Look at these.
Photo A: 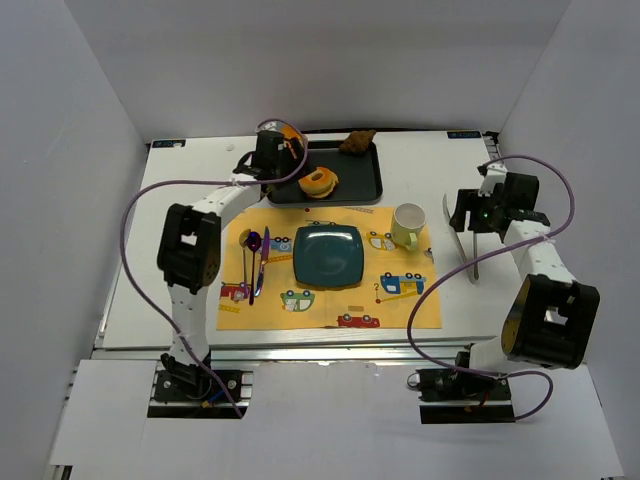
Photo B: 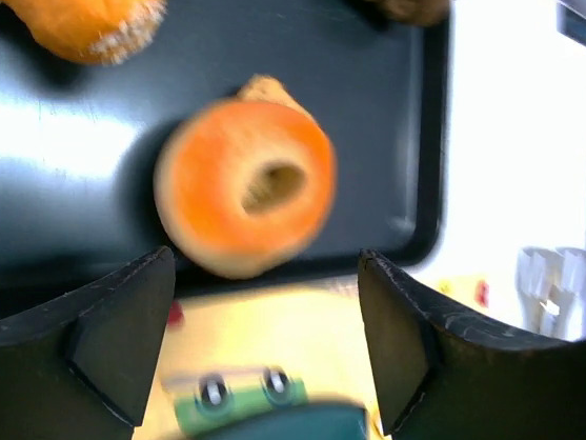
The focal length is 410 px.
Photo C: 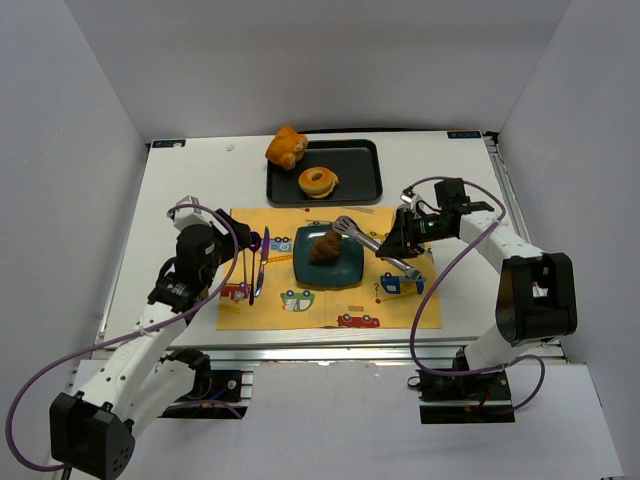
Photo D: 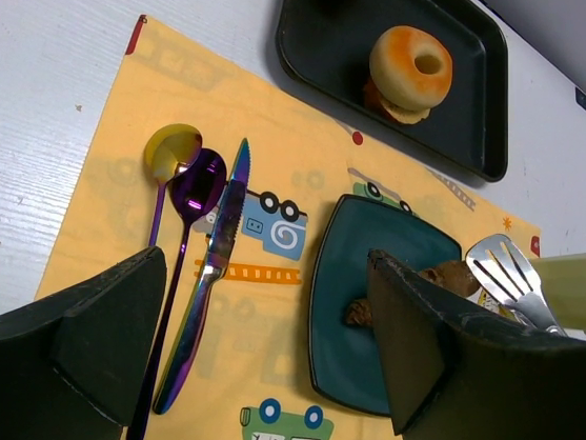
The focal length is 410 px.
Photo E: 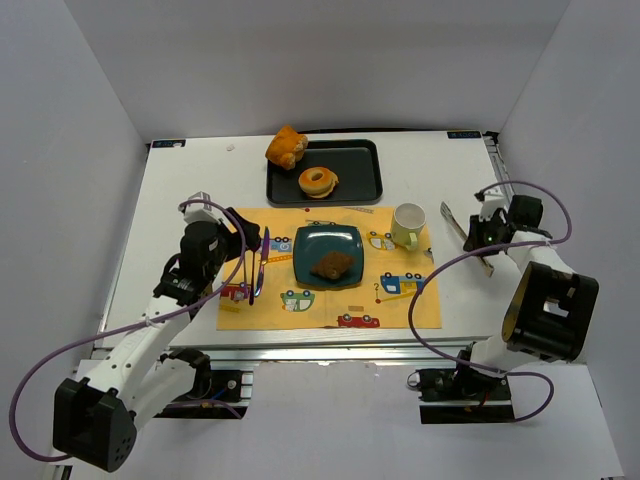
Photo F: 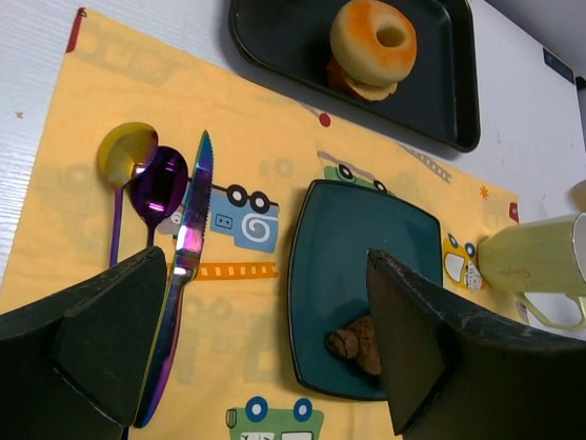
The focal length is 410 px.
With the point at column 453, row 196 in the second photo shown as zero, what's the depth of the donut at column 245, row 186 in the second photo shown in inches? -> Roughly -7.7 inches.
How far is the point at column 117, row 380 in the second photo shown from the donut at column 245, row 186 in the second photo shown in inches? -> It's about 4.3 inches.
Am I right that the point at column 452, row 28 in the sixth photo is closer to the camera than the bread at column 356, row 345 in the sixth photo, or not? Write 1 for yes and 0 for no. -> 0
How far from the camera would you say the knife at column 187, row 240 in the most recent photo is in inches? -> The knife at column 187, row 240 in the most recent photo sits about 12.0 inches away.
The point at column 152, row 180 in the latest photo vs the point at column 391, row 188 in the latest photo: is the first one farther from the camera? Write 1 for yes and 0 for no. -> 0
